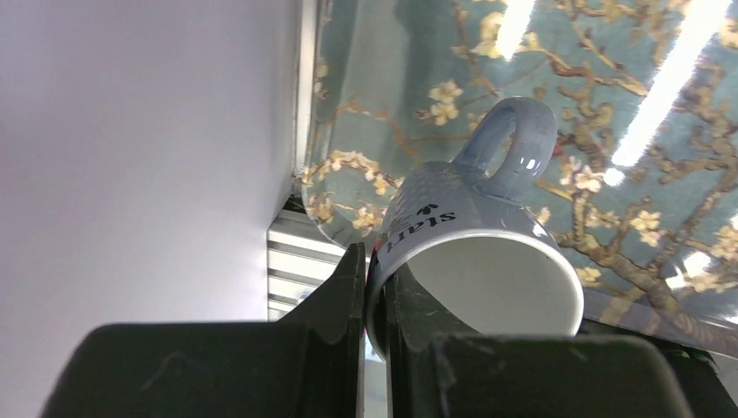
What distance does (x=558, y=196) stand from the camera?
0.721 feet

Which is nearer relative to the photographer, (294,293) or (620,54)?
(620,54)

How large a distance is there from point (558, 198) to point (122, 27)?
218mm

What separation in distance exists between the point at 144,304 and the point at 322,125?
0.12 m

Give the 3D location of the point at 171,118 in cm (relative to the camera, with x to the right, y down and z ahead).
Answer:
(-7.7, -3.4, 14.2)

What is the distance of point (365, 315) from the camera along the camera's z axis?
103 mm

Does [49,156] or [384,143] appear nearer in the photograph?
[49,156]

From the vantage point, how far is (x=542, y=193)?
0.723ft

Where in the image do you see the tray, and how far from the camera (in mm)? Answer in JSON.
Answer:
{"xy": [627, 95], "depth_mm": 182}

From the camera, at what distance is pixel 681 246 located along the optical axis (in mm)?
226

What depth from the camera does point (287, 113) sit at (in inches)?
9.89

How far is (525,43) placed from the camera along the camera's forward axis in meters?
0.18

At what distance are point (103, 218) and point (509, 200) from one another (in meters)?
0.13

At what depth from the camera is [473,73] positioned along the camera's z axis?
18.8 centimetres

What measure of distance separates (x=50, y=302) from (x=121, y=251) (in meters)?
0.03

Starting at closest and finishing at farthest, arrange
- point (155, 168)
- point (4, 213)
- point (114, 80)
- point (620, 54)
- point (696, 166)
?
1. point (4, 213)
2. point (114, 80)
3. point (155, 168)
4. point (620, 54)
5. point (696, 166)

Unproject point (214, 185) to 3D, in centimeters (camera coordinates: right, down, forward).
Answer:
(-8.0, -1.2, 18.8)

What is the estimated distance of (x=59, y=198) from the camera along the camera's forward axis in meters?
0.10
